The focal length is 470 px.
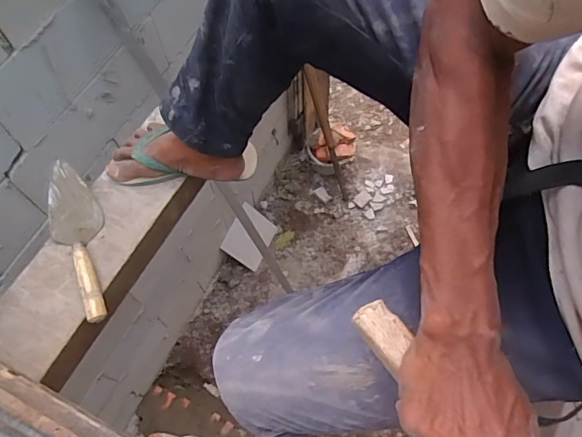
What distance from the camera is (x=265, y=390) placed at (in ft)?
1.590

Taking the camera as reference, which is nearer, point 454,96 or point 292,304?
point 454,96

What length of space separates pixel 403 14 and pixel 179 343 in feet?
7.204

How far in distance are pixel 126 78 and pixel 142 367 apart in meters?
1.422

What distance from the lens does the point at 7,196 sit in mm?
1059

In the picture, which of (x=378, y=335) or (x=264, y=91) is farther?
(x=264, y=91)

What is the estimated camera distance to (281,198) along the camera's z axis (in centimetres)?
276.7

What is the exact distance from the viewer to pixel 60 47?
103.2 cm

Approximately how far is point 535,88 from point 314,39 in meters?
0.222

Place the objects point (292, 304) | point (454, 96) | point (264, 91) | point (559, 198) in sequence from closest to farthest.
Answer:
point (454, 96) < point (559, 198) < point (292, 304) < point (264, 91)

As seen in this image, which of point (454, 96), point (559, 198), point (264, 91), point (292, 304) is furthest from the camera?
point (264, 91)

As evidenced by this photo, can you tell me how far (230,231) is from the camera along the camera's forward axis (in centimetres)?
241.1

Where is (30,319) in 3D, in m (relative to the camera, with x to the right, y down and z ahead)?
(-0.408, 0.159, 0.725)

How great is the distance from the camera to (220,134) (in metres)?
0.702

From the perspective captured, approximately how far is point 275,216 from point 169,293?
0.864 metres

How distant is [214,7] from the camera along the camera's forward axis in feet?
1.764

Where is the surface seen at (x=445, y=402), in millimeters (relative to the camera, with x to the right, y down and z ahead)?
(113, 135, 342)

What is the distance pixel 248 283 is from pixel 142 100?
4.573ft

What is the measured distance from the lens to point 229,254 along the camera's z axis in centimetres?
245.2

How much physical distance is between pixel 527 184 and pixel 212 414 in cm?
213.4

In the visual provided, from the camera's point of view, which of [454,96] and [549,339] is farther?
[549,339]

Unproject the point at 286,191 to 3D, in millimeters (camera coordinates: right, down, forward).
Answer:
(-30, -160, 2783)

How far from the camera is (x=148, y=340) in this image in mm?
2096
